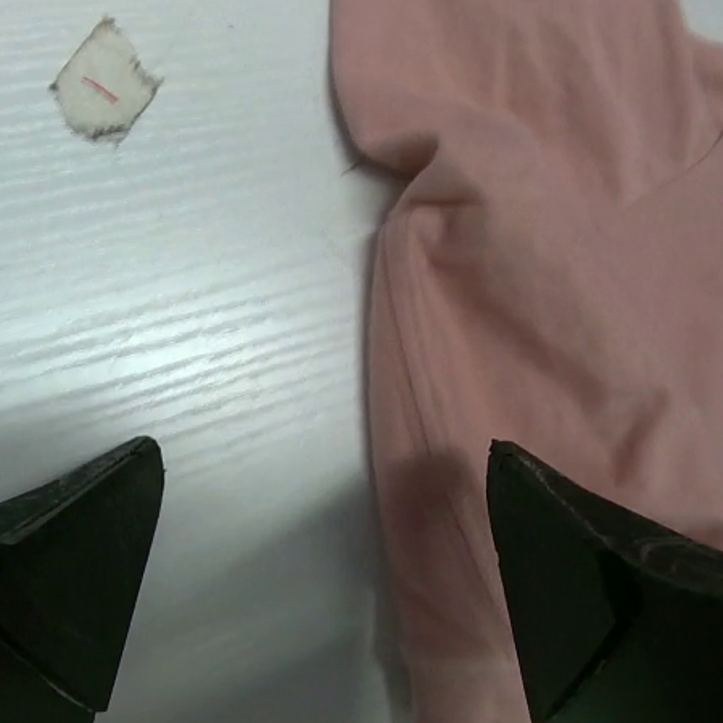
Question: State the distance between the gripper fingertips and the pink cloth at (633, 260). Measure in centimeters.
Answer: 14.6 cm.

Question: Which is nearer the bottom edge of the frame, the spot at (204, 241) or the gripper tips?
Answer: The gripper tips.

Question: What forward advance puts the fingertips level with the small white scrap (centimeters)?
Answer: 7.5 cm.

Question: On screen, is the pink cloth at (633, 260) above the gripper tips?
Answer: Yes.

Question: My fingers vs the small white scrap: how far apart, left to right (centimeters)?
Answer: 5.5 cm to the left.

